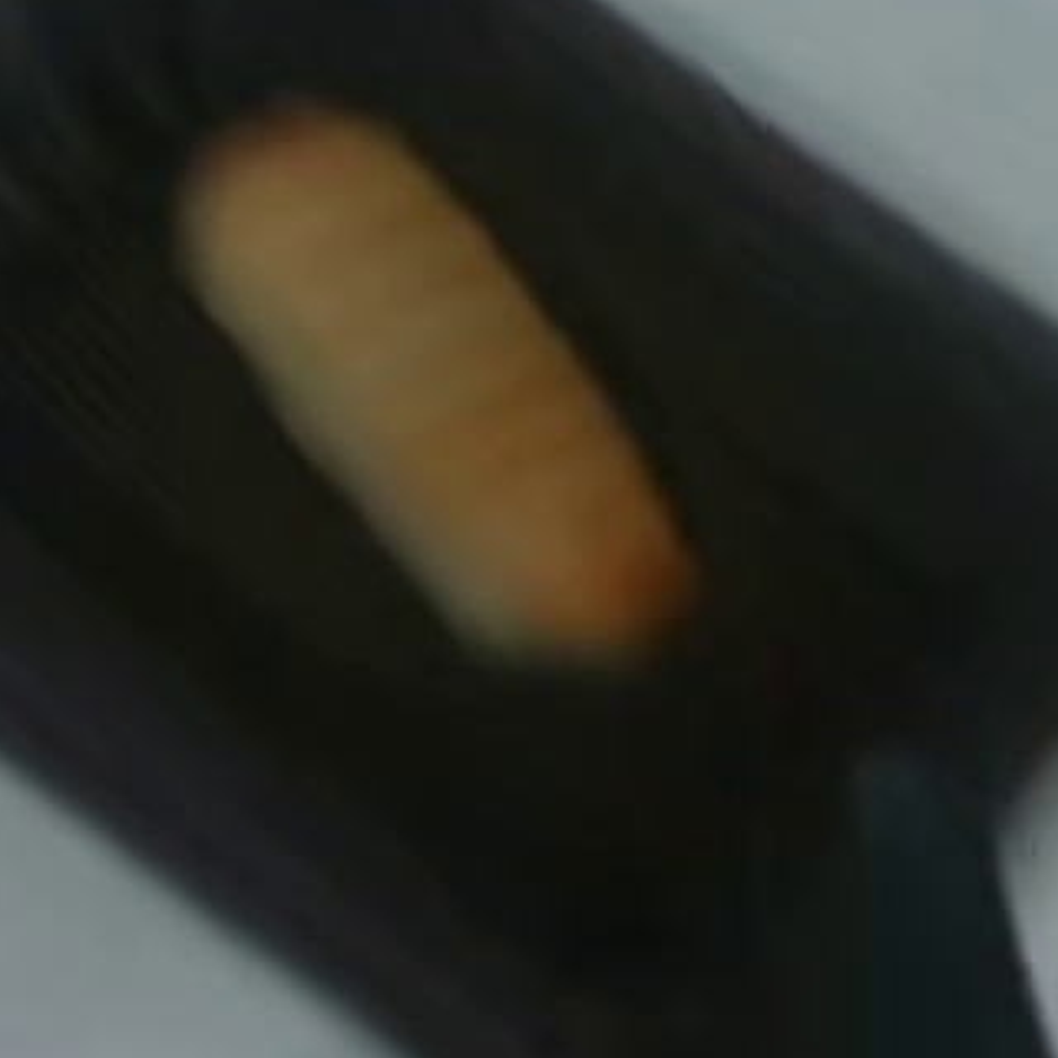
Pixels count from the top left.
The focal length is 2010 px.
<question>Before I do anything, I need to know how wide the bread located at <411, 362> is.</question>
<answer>~2.4 in.</answer>
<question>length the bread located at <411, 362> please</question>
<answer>~6.1 in.</answer>
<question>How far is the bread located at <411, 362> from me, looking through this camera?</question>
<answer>~17.5 in.</answer>
